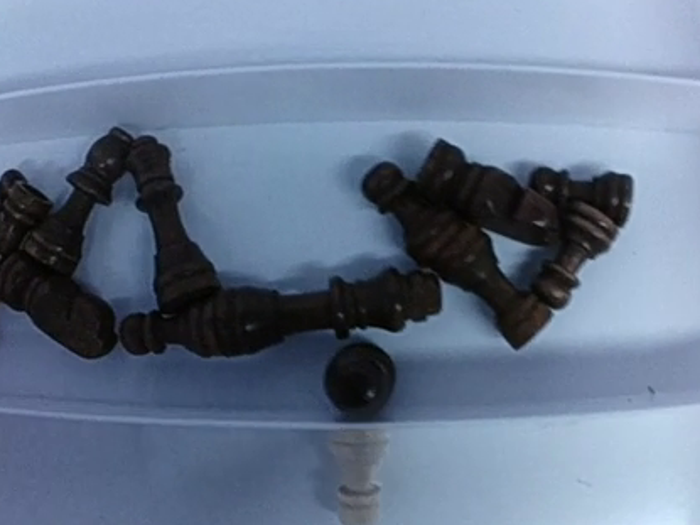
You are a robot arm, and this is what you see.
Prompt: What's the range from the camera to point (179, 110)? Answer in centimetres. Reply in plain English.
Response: Estimated at 15.5 centimetres.

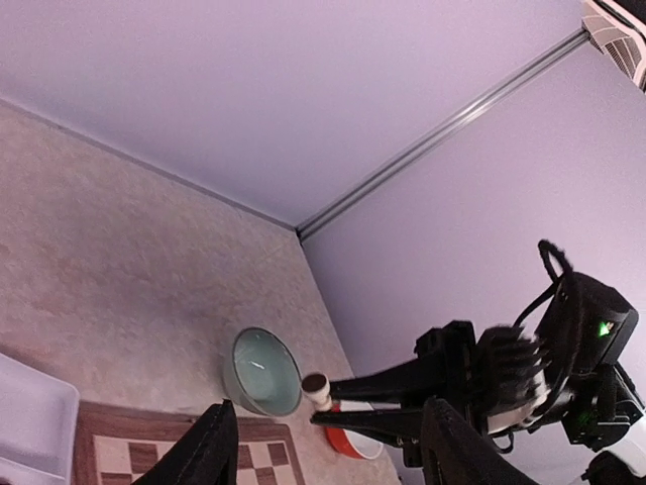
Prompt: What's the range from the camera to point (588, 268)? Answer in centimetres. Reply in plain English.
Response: Estimated at 57.9 centimetres.

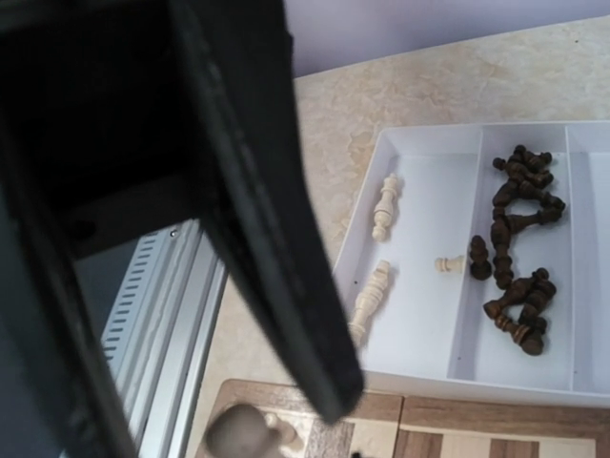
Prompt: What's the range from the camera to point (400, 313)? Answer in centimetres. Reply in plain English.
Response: Estimated at 38.3 centimetres.

